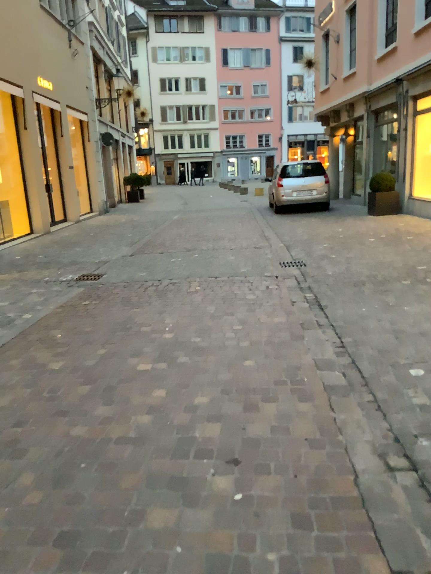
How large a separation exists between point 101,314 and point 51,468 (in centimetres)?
256

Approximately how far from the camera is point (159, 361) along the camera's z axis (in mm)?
3416

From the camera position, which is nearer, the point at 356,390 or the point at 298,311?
the point at 356,390

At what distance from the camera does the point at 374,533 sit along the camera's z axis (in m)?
1.72

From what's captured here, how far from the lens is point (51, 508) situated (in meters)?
1.91

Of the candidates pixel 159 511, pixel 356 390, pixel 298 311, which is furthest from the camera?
pixel 298 311

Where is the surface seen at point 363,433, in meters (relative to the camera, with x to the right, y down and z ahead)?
(0.75, 0.76, 2.37)

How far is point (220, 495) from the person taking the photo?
6.39 feet

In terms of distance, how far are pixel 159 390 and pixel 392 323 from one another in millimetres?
2133

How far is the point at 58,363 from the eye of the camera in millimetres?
3480

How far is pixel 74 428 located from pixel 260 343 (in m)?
1.63

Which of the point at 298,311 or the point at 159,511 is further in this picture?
the point at 298,311

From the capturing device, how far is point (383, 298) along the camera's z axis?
184 inches

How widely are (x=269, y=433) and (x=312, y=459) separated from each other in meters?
0.30

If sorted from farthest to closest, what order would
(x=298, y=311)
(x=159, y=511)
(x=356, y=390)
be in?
(x=298, y=311) > (x=356, y=390) > (x=159, y=511)

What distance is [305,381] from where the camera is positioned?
2977 mm

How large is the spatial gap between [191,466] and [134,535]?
0.46 meters

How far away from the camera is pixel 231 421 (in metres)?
2.53

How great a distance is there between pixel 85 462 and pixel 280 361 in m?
1.56

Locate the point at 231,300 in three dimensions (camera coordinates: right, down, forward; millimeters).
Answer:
(172, 204, 4883)

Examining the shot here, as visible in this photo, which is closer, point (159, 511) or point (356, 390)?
point (159, 511)

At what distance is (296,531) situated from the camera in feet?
5.70

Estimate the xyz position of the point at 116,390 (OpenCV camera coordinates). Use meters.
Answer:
(-0.61, 0.69, 2.97)
